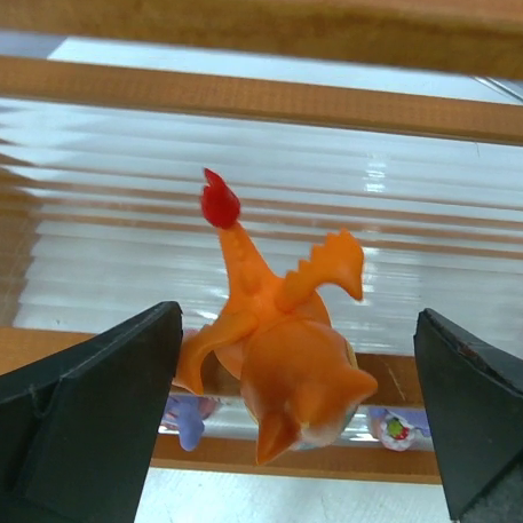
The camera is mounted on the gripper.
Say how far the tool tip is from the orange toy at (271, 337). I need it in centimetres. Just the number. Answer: 1.7
